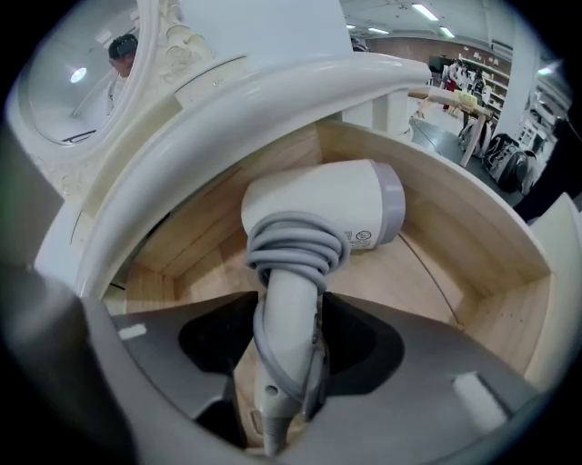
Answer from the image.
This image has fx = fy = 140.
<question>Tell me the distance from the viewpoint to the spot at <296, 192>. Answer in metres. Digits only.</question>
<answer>0.097</answer>
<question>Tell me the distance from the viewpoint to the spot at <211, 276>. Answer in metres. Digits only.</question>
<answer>0.167</answer>
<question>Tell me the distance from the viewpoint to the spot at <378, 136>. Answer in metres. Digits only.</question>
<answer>0.092</answer>
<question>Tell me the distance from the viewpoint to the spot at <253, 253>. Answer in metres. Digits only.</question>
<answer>0.086</answer>
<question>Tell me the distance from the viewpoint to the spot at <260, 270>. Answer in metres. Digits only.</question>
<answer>0.091</answer>
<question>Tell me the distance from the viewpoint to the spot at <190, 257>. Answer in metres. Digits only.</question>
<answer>0.170</answer>
